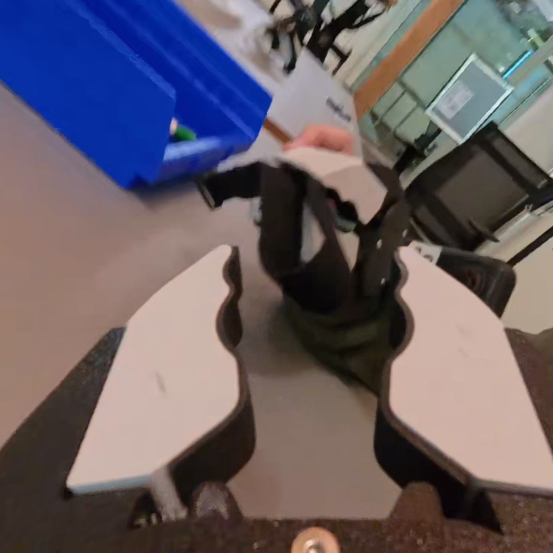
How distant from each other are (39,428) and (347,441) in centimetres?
29.1

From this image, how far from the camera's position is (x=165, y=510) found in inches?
2.58

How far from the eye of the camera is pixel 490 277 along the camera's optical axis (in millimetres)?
235

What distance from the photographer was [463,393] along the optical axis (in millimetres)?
71

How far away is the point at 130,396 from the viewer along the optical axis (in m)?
0.08

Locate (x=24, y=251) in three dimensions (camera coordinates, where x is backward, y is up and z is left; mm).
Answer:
(-263, 15, 153)

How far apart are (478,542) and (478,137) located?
2.08 meters

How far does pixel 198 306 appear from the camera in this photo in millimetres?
99

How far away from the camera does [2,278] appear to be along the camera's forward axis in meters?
0.24

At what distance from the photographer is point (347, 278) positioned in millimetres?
200

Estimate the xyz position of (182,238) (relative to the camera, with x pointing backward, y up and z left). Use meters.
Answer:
(-0.367, 0.034, 0.082)

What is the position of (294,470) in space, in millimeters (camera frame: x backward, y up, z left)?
(-273, -135, -15)

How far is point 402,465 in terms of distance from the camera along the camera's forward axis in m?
0.07

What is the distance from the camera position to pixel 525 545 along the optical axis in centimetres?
4.9

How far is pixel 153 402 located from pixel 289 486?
0.727 ft
